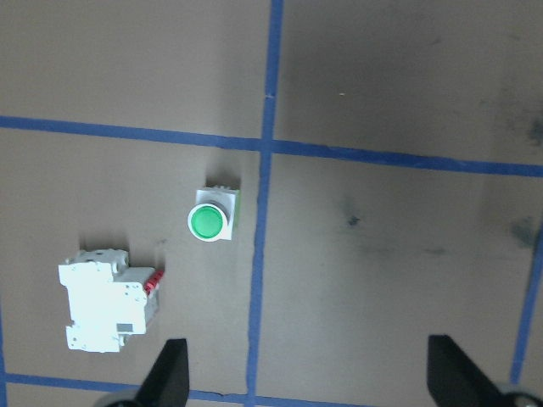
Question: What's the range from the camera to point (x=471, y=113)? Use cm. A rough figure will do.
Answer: Approximately 32 centimetres.

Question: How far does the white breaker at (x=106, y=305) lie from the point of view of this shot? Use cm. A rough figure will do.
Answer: Estimated at 32 centimetres.

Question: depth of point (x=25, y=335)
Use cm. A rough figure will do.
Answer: Its depth is about 36 centimetres.

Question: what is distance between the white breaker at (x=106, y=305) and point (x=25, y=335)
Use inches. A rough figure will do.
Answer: It comes to 4 inches.

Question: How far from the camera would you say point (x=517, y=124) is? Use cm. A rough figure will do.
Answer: 32 centimetres from the camera.

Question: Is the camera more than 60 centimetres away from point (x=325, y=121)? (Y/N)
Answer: N

